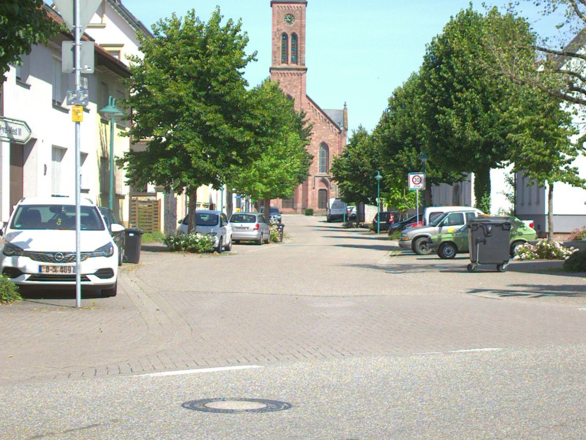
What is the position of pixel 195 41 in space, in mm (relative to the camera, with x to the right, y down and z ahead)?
(-3421, -6230, 50374)

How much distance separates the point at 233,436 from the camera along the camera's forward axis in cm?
894

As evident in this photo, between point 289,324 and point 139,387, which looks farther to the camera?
point 289,324

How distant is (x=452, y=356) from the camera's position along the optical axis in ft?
45.2

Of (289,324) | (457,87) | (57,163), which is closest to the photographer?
(289,324)

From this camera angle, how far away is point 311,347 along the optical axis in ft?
47.4

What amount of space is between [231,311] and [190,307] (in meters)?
0.89

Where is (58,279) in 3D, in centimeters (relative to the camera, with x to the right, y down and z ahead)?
(-336, 85, 2061)

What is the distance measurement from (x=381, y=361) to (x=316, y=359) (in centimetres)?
65

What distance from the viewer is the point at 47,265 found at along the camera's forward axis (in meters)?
20.6

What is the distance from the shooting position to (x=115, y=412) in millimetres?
9927

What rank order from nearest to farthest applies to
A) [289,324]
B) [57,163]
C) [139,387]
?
[139,387] → [289,324] → [57,163]

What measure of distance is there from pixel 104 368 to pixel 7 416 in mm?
2816

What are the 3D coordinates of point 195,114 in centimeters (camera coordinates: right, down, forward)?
(-338, -366, 4993)

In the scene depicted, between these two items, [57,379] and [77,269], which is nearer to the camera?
[57,379]

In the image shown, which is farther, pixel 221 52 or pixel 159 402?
pixel 221 52

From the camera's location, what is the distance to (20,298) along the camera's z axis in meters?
19.8

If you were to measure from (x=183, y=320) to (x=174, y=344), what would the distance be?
9.30 ft

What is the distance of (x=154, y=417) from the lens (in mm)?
9667

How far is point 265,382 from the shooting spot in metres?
11.4

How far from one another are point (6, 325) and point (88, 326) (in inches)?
35.8

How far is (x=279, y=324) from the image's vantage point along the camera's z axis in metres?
17.1

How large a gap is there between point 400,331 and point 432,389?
16.7ft
